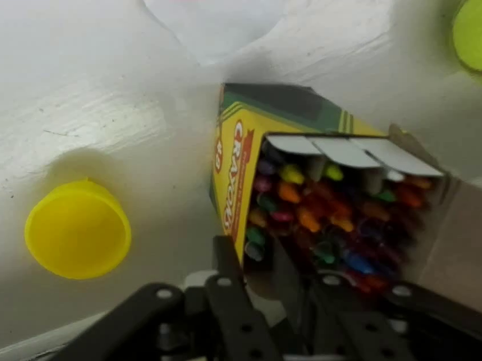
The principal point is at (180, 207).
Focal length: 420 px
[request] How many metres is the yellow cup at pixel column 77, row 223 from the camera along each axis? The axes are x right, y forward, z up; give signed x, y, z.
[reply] (-0.066, 0.269, -0.010)
